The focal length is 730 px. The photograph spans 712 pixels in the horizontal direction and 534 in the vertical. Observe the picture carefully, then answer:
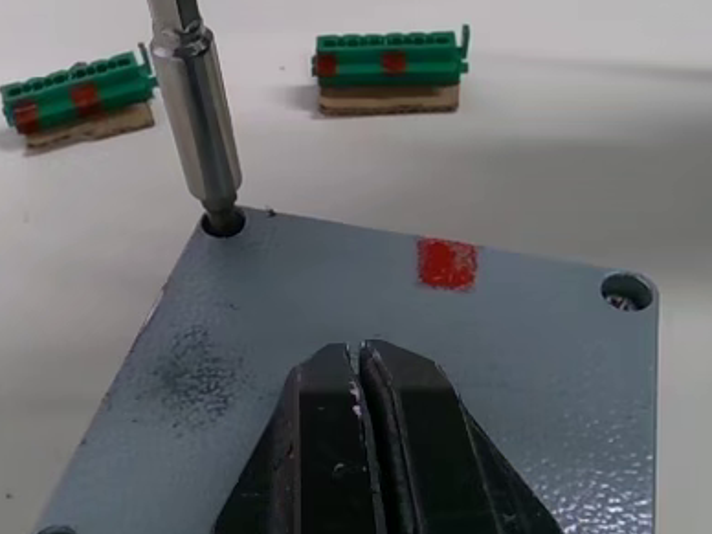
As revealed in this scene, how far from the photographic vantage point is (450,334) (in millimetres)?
105

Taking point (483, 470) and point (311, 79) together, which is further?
point (311, 79)

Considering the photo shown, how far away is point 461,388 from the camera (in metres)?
0.10

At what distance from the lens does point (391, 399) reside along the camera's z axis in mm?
81

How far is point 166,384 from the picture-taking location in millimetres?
99

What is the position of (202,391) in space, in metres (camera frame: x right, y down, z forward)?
(-0.021, 0.017, 0.098)

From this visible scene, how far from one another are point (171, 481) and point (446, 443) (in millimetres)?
38

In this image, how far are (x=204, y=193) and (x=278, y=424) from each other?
0.148 feet

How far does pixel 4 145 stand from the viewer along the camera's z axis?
0.22 m

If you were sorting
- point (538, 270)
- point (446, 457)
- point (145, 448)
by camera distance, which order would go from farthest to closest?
point (538, 270) > point (145, 448) > point (446, 457)

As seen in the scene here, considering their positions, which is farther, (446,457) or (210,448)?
(210,448)

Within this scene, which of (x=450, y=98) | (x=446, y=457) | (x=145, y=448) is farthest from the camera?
(x=450, y=98)

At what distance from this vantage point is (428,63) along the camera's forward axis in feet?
0.74

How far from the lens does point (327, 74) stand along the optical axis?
0.23 meters

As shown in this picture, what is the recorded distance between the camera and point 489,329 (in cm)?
10.6

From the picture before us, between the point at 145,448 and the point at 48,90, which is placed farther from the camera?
the point at 48,90

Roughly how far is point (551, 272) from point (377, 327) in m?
0.03

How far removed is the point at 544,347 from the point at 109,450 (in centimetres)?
6.2

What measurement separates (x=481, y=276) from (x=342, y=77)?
0.432 ft

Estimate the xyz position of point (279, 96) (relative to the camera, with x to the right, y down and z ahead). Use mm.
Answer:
(-25, -55, 237)

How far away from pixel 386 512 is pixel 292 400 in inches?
0.79

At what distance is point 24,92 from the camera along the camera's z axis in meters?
0.21

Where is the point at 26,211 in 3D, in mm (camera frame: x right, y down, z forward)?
(-96, -16, 203)
